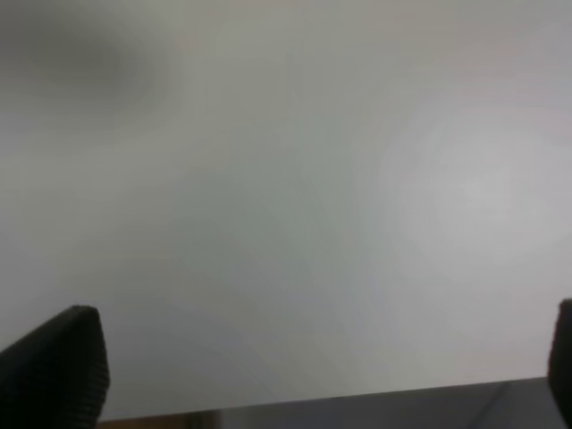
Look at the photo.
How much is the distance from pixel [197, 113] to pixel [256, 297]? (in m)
0.09
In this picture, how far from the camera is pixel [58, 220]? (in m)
0.23
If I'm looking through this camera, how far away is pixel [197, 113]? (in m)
0.23
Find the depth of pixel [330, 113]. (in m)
0.25
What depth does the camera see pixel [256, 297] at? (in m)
0.26
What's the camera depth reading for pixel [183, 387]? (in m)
0.26
